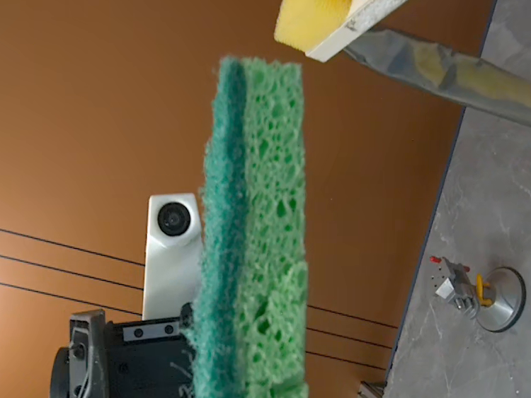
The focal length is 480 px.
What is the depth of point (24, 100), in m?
0.669
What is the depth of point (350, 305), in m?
0.811
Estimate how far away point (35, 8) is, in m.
0.655
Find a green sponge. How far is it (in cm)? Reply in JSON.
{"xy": [248, 328], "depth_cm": 8.8}
